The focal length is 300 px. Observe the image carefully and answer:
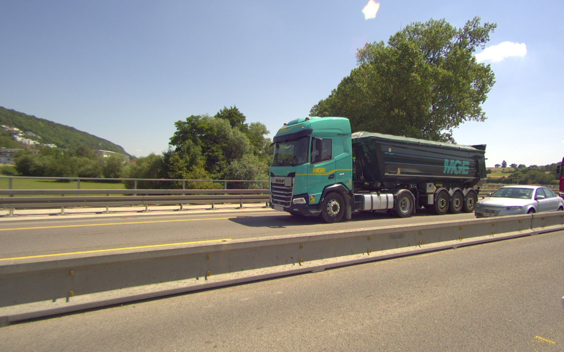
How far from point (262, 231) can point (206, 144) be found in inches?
1957

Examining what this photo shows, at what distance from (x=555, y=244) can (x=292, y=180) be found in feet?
23.5

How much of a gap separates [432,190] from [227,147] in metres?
48.6

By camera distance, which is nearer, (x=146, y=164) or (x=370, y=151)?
(x=370, y=151)

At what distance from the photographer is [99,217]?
10.0m

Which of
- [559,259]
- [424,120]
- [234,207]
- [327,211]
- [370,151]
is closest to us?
[559,259]

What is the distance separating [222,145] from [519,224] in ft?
177

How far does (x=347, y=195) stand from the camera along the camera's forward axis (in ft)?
36.2

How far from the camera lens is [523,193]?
42.4 ft

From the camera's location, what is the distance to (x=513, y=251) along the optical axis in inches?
248

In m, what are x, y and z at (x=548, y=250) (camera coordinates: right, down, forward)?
(5.84, 1.58, 6.43)

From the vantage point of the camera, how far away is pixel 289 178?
412 inches

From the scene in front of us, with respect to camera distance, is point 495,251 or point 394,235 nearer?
point 394,235

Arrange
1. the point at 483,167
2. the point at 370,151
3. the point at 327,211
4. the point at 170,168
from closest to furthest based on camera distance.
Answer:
the point at 327,211 → the point at 370,151 → the point at 483,167 → the point at 170,168

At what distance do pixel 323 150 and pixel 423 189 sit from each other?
586 cm

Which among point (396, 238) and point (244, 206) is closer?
point (396, 238)

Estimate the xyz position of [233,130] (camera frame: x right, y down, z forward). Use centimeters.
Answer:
(-894, -808, 5577)

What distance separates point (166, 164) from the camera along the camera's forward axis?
49783mm

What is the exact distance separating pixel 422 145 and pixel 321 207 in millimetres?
5886

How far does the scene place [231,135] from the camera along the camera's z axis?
179 feet

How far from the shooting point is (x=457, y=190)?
47.0 feet

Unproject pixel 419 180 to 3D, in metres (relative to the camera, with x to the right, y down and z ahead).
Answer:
(6.39, 0.22, 13.79)

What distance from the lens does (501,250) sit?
6416 mm
